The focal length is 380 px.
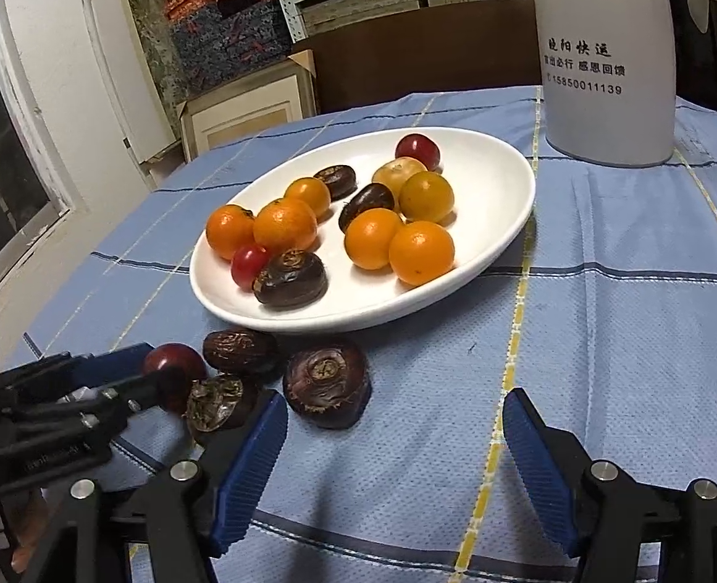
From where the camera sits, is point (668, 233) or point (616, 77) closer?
point (668, 233)

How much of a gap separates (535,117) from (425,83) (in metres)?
0.75

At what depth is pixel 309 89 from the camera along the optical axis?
1.09 metres

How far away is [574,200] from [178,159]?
1601 millimetres

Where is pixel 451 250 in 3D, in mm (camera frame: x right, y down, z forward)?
(48, -22, 195)

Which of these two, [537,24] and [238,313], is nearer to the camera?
[238,313]

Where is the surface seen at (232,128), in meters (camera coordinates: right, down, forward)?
(-0.478, -0.598, 1.268)

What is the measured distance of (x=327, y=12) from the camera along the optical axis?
99.5 centimetres

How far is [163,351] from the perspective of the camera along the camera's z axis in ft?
0.62

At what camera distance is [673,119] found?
0.764 ft

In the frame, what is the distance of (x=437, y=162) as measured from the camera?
0.30 m

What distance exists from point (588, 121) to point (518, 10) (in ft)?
2.71

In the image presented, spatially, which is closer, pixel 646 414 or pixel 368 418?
pixel 646 414

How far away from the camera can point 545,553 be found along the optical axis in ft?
0.33

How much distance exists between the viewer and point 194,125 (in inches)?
52.31

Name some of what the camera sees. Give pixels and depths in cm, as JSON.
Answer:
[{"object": "tomato", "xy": [174, 361], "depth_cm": 18.7}, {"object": "plate", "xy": [487, 172], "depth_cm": 27.3}, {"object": "tall white jug", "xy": [607, 30], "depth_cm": 19.6}]

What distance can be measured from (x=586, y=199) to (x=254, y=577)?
31.2 centimetres

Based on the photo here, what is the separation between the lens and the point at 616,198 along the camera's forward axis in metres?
0.24
